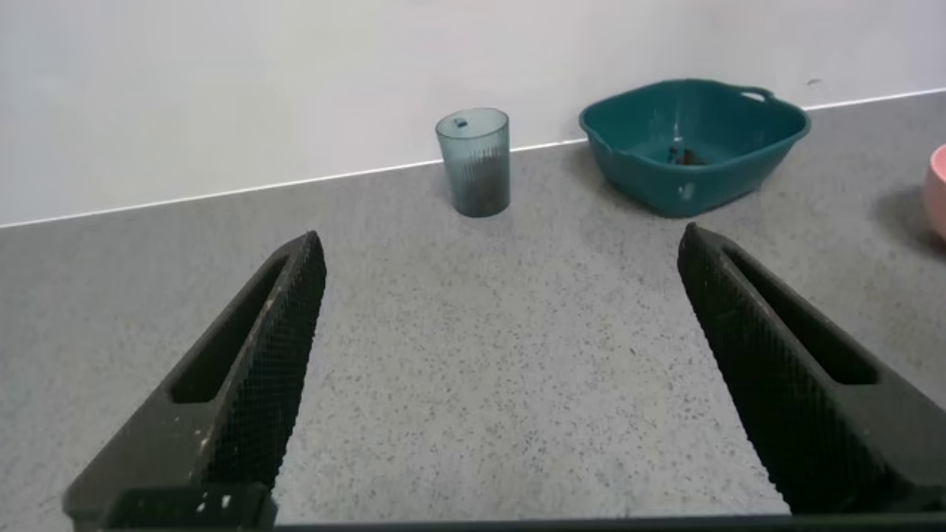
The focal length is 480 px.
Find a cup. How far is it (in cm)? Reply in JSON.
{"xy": [473, 161], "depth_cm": 53.2}
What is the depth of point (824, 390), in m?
0.075
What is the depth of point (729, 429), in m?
0.335
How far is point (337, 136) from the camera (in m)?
0.695
